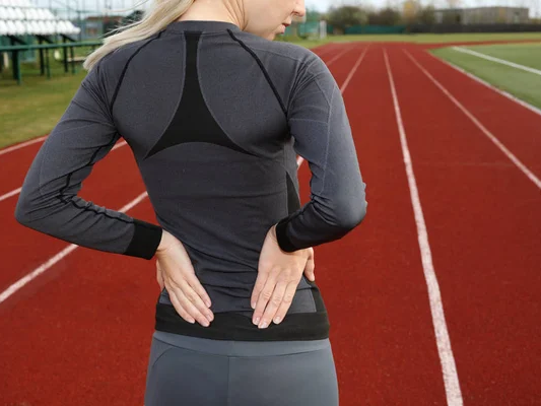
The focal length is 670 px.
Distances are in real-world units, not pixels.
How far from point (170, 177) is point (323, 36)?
71.7 m

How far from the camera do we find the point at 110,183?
26.8ft

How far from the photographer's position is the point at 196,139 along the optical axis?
1222 mm

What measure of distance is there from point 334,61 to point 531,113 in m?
17.4

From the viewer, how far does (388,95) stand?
17011 millimetres

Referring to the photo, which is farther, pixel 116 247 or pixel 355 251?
pixel 355 251

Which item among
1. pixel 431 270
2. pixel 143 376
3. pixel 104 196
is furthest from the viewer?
pixel 104 196

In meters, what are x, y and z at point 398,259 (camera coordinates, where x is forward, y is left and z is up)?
(5.74, -1.10, -0.48)

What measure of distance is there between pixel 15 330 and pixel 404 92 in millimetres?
14686

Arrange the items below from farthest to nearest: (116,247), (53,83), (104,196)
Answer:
(53,83), (104,196), (116,247)

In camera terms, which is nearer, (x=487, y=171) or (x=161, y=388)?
(x=161, y=388)

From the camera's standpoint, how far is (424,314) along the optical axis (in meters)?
4.72

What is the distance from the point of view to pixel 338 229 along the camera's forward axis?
1235 mm

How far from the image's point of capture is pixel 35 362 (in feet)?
13.5

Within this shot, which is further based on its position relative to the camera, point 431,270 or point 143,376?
point 431,270

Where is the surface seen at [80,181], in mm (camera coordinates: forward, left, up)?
(1318, 374, 43)

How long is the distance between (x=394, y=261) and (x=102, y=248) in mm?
4554

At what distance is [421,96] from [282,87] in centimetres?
1621

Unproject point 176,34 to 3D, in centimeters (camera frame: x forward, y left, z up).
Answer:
(126, 18, 32)

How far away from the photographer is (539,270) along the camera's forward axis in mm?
5528

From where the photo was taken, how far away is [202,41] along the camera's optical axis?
1.24 m

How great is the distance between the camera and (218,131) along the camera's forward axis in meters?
1.20

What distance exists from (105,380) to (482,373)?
7.29 feet
